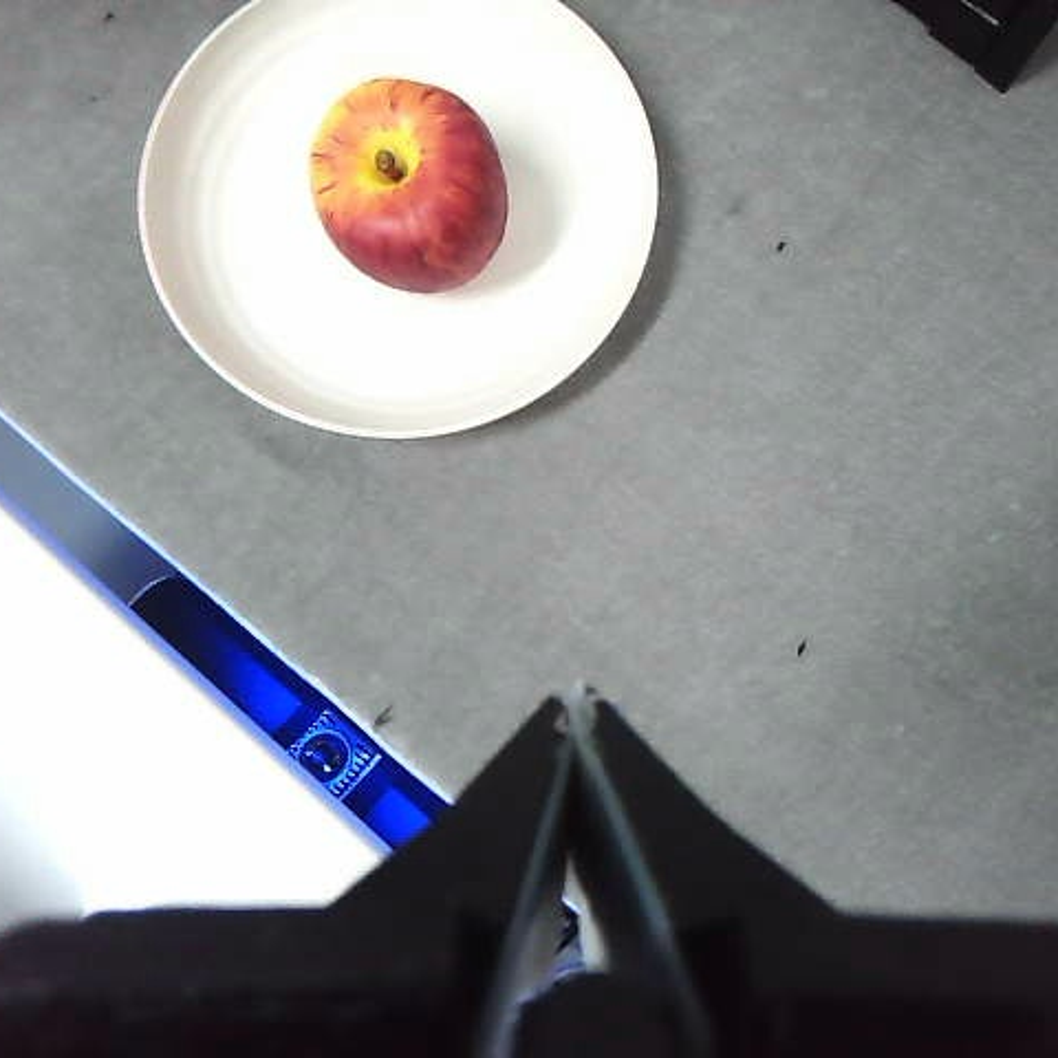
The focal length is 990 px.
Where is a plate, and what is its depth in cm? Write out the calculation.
Pixel: (351, 353)
Edge pixels: (139, 219), (655, 219)
Span in the image = 655 - 139 = 516 px
Real span ≈ 20.1 cm
Distance from the camera = focal length · real span / span in the image = 990 · 20.1 / 516 = 38.6 cm
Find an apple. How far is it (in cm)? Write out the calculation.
Pixel: (404, 159)
Edge pixels: (408, 80), (408, 289)
Span in the image = 289 - 80 = 209 px
Real span ≈ 7.1 cm
Distance from the camera = focal length · real span / span in the image = 990 · 7.1 / 209 = 33.6 cm
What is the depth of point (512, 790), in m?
0.100
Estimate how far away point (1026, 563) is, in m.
0.389
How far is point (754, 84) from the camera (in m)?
0.422
